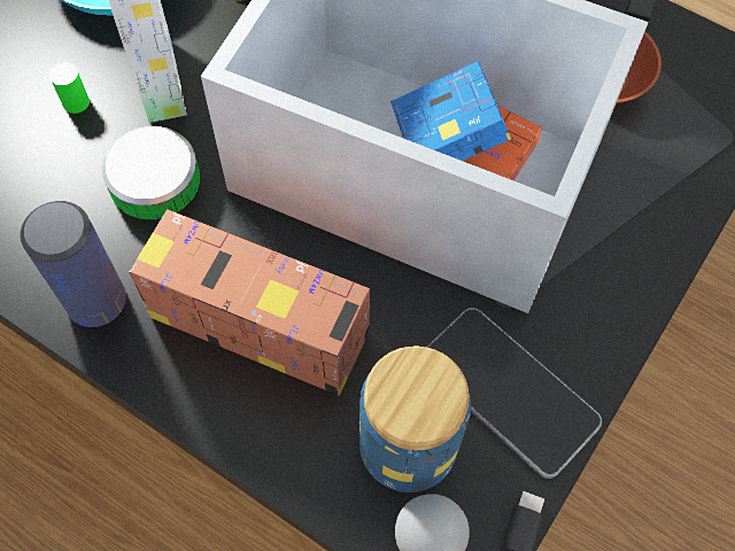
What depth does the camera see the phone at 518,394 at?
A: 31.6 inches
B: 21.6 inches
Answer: A
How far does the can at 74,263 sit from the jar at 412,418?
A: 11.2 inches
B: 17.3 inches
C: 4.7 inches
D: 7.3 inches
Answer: A
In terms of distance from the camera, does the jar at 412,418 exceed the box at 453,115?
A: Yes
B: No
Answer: B
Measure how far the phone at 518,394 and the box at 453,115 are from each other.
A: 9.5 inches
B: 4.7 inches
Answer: A
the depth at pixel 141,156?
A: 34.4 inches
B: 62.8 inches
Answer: A
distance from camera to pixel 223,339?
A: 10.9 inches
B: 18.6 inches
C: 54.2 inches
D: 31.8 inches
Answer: D
